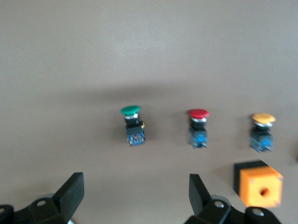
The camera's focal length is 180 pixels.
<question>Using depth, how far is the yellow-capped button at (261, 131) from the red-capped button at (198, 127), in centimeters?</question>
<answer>approx. 14.3 centimeters</answer>
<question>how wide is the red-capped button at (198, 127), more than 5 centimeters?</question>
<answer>no</answer>
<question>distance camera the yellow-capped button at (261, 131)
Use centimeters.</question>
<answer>approx. 38.8 centimeters</answer>
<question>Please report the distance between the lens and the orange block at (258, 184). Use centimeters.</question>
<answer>approx. 38.1 centimeters</answer>
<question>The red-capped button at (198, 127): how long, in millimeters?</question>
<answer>approx. 83 millimeters</answer>
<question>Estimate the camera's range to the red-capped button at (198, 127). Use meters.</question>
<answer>approx. 0.374 meters</answer>
